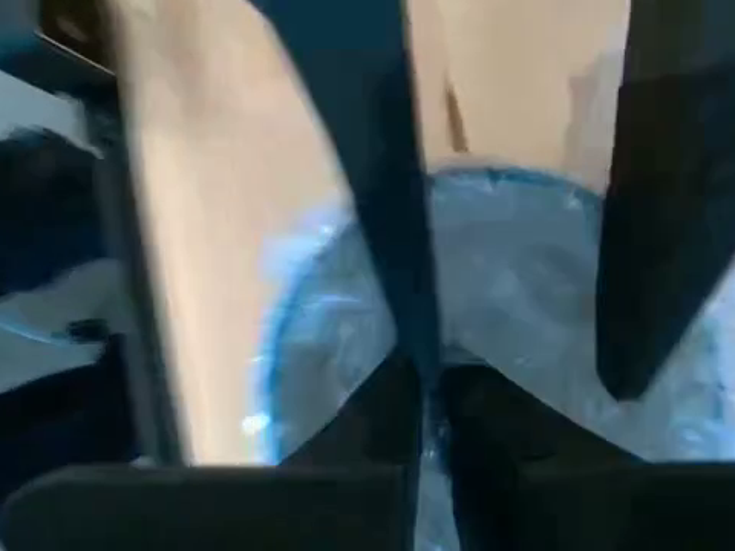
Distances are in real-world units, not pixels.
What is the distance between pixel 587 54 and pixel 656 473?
184 millimetres

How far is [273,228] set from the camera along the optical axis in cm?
19.5

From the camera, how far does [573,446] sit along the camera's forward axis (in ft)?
0.197

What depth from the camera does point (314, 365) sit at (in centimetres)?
10.9

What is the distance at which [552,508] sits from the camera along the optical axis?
0.157ft

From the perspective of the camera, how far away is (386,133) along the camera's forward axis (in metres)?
0.068

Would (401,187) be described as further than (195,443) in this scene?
No

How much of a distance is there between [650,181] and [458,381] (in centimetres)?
4.4

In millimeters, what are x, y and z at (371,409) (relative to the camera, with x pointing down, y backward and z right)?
(19, -70, 1)

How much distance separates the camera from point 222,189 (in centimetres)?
20.0

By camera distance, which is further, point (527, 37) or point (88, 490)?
point (527, 37)

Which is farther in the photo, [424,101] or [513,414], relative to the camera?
[424,101]

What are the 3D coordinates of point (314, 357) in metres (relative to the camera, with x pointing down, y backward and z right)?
(0.018, -0.109, -0.011)

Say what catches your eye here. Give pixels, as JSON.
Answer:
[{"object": "wrapped mug", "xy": [539, 306]}]

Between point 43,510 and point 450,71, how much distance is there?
0.188 metres

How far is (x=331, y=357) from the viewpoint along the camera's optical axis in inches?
4.30

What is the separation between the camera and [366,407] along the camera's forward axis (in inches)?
2.80
